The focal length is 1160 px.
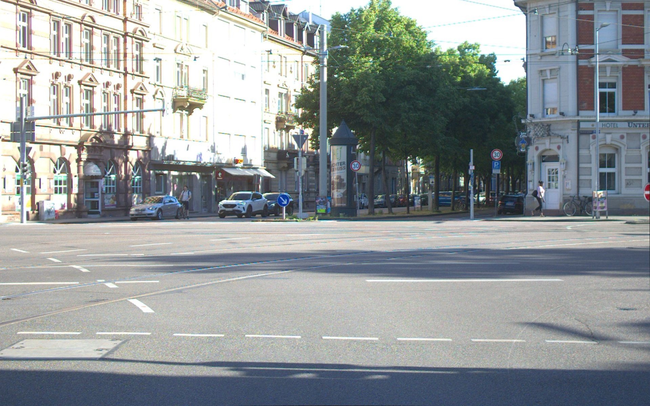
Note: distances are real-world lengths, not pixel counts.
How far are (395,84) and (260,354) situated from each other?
5836 cm

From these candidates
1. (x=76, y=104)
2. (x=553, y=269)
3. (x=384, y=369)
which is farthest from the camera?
(x=76, y=104)

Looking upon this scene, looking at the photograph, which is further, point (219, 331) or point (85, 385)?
point (219, 331)

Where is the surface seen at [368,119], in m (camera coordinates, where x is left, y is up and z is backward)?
(-2.72, 4.72, -69.64)

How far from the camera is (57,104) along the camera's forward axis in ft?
210

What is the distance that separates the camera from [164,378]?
8.67m

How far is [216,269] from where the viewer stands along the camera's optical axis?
746 inches

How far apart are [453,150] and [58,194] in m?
28.1

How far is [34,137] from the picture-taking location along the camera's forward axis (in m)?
58.1

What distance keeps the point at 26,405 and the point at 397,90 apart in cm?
6263

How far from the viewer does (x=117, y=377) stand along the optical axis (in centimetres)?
859

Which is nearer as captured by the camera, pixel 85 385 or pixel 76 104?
pixel 85 385

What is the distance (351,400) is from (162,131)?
230 ft

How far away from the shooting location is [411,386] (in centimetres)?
851

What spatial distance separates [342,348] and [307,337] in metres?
0.76

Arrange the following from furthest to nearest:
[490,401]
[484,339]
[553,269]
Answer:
[553,269]
[484,339]
[490,401]

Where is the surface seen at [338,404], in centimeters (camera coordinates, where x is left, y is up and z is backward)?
(-11, -138, -783)

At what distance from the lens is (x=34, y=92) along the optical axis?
61973 millimetres

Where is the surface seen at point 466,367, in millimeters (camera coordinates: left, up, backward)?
(-1170, -1370, -9479)

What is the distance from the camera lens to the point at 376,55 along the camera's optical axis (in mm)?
70298

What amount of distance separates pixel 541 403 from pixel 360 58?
59856 mm

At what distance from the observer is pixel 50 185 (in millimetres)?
63273

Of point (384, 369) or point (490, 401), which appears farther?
point (384, 369)
